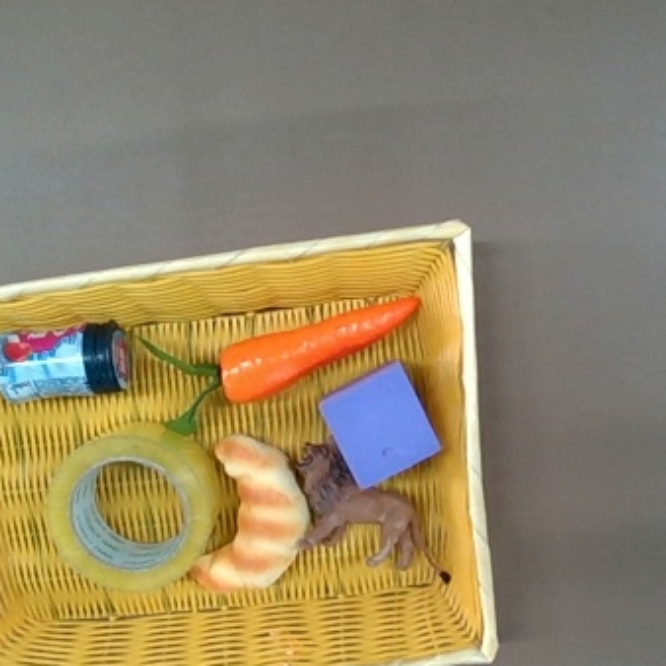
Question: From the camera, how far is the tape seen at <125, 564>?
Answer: About 53.3 centimetres from the camera.

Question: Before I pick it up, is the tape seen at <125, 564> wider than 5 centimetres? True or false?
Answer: True

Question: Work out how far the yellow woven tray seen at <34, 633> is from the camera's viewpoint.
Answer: Around 58.1 centimetres.

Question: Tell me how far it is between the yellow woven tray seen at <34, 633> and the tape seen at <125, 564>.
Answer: Around 11.4 centimetres, point to point.

